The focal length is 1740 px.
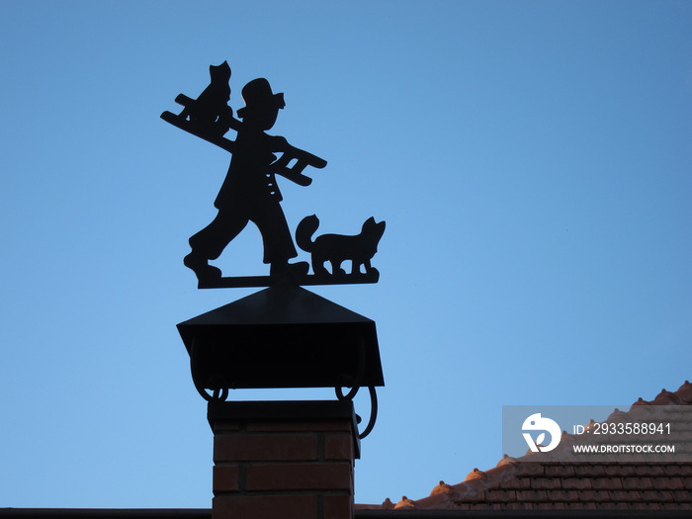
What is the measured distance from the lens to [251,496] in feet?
15.6

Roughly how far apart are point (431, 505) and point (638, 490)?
1640 millimetres

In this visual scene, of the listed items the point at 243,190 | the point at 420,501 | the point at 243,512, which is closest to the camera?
the point at 243,512

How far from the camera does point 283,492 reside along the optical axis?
4.77 metres

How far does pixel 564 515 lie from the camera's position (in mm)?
4809

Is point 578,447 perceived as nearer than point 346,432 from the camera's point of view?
No

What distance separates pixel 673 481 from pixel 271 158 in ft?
28.7

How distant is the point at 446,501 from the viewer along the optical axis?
1361 centimetres

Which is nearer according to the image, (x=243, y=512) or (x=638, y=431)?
(x=243, y=512)

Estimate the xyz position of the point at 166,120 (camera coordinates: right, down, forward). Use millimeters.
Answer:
(-621, -483, 6039)

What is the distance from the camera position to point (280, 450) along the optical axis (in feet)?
16.1

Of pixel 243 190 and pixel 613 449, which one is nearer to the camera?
pixel 243 190

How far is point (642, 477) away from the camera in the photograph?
14047mm

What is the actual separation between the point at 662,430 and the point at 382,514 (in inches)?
423

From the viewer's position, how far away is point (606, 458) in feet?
47.7

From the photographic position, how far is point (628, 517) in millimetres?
4777

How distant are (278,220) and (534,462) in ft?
29.8

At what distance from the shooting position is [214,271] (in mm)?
5590

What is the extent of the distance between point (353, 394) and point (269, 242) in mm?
701

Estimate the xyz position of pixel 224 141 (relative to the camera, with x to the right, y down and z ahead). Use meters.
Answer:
(-0.41, -0.40, 5.94)

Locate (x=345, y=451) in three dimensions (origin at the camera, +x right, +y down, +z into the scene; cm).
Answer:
(0, 54, 492)

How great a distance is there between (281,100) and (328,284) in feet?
2.80

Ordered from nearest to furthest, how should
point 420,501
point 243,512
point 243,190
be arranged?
point 243,512 → point 243,190 → point 420,501
